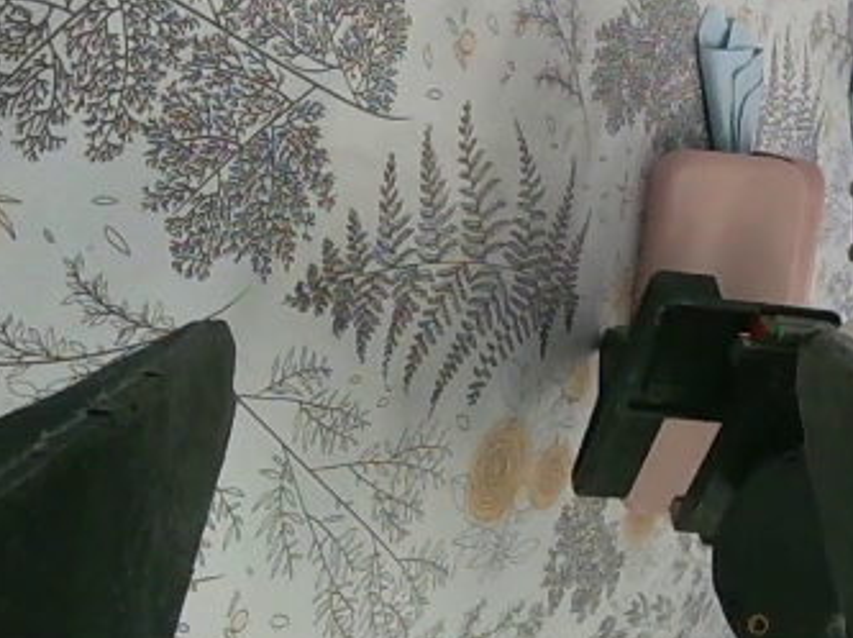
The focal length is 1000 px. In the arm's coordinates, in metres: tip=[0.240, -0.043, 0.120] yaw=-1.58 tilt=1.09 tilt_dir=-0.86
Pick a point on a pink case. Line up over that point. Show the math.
Pink case: pixel (731, 216)
Where the gripper would land: (75, 226)
Offset right in the image ≈ 0.266 m
Offset up in the image ≈ -0.047 m
Image right, in the arm's axes = (cos(yaw), sin(yaw)) = (cos(-1.58), sin(-1.58)) = (-0.009, -1.000)
Image up, in the arm's axes = (-sin(yaw), cos(yaw)) = (1.000, -0.009)
Move = offset right * image right + offset up * image up = 0.266 * (-0.009, -1.000) + (-0.047) * (1.000, -0.009) = (-0.049, -0.266) m
New position = tip + move = (0.240, -0.043) + (-0.049, -0.266) = (0.191, -0.309) m
Length of the move = sqrt((-0.049)^2 + (-0.266)^2) = 0.270 m
Lined up to begin with (within 0.02 m)? 0.270 >= 0.02, so no
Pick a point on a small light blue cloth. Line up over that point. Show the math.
Small light blue cloth: pixel (731, 55)
Where the gripper would land: (75, 226)
Offset right in the image ≈ 0.324 m
Offset up in the image ≈ 0.015 m
Image right, in the arm's axes = (cos(yaw), sin(yaw)) = (cos(-1.58), sin(-1.58)) = (-0.009, -1.000)
Image up, in the arm's axes = (-sin(yaw), cos(yaw)) = (1.000, -0.009)
Move = offset right * image right + offset up * image up = 0.324 * (-0.009, -1.000) + 0.015 * (1.000, -0.009) = (0.012, -0.324) m
New position = tip + move = (0.240, -0.043) + (0.012, -0.324) = (0.252, -0.367) m
Length of the move = sqrt(0.012^2 + (-0.324)^2) = 0.324 m
Lined up to begin with (within 0.02 m)? 0.324 >= 0.02, so no
